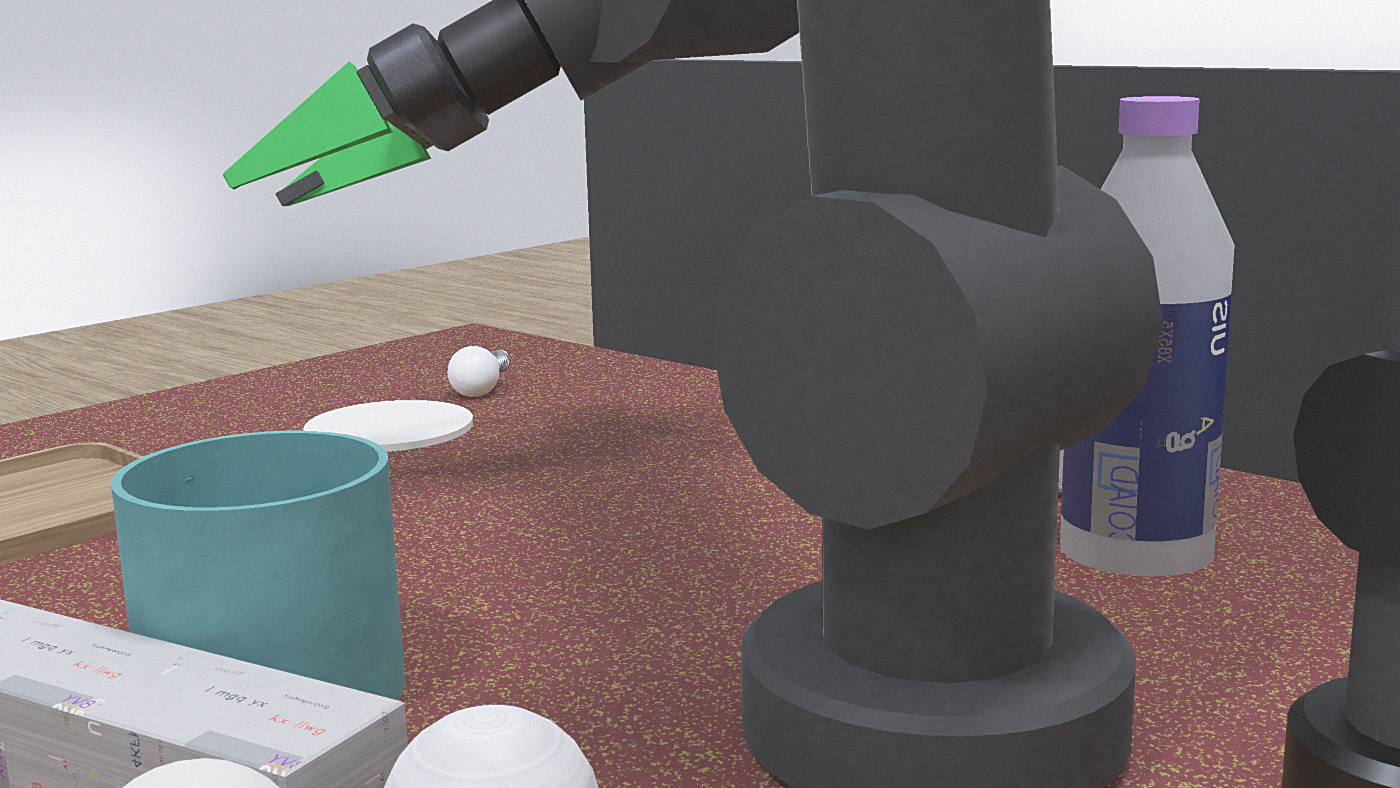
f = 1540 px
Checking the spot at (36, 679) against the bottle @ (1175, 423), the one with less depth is the spot at (36, 679).
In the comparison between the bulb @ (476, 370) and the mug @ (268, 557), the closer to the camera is the mug.
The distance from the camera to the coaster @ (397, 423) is 33.8 in.
